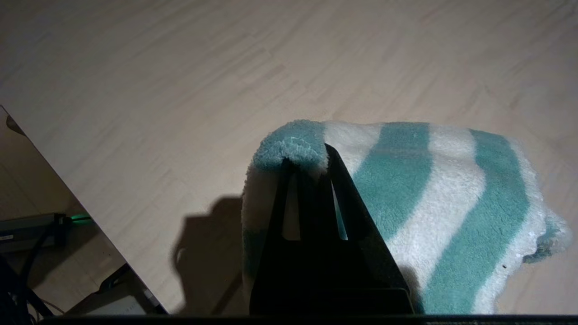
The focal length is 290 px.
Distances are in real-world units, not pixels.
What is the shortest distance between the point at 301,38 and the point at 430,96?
13.4 centimetres

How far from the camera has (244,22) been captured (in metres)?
0.277

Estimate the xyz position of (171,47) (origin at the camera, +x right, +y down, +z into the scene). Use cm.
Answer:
(-10.8, -10.7, 26.7)

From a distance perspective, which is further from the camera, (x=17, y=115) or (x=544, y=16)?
(x=544, y=16)

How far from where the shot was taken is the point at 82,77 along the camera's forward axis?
0.257 meters

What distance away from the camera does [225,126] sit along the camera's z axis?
25.5 centimetres

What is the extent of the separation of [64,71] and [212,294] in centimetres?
23.4

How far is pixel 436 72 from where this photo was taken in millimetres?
281

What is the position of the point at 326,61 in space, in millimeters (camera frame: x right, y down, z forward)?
(35, -97, 274)

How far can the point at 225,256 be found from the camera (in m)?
0.233

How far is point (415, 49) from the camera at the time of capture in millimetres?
284

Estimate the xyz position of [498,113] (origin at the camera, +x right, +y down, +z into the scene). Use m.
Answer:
(0.201, -0.048, 0.276)

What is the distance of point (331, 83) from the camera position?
0.270m

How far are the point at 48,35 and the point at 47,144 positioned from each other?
10.4 centimetres

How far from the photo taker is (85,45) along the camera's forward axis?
26.3 cm

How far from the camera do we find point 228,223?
238 mm

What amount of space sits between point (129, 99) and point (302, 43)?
16.5 centimetres

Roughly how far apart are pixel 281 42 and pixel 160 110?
12.7 centimetres

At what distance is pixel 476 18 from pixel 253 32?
0.231 meters

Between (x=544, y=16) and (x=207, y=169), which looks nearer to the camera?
(x=207, y=169)
